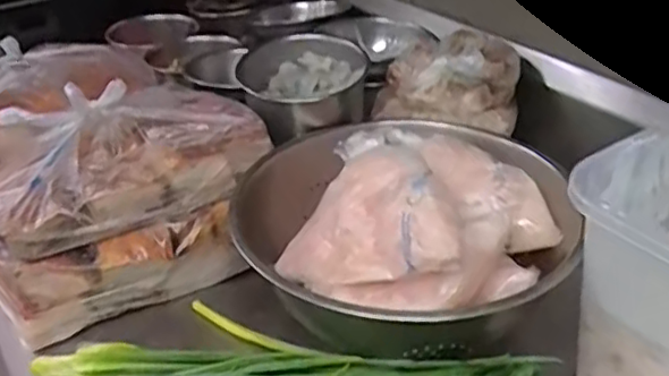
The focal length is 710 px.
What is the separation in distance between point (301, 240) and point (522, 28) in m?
0.671

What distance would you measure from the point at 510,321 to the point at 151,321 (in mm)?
376

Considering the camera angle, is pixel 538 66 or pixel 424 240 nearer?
pixel 424 240

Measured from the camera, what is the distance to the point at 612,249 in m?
0.545

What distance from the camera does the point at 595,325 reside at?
579 mm

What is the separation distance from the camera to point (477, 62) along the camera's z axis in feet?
2.613

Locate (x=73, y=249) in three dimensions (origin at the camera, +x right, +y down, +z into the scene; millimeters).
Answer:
(-245, 58, 663)

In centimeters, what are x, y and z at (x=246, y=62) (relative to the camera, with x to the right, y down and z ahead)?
(-10.5, -14.9, 84.2)

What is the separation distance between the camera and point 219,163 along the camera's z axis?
28.13 inches

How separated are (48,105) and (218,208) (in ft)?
0.819

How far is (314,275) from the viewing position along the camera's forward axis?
0.670 metres

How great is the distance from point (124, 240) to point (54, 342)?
12.6 cm

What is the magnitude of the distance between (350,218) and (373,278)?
0.202 feet

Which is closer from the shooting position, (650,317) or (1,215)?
(650,317)

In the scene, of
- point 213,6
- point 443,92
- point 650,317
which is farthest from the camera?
point 213,6

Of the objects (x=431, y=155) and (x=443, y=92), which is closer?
(x=431, y=155)

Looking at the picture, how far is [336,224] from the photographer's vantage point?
2.188 ft

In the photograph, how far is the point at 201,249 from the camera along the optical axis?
2.370 feet

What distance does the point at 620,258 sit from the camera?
0.540 meters

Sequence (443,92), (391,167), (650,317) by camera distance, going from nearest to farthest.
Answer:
1. (650,317)
2. (391,167)
3. (443,92)

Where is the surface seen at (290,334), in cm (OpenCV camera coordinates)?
(-4.6, 15.6, 74.9)

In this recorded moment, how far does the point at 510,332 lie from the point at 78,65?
548 millimetres

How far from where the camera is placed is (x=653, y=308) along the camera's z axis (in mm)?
527
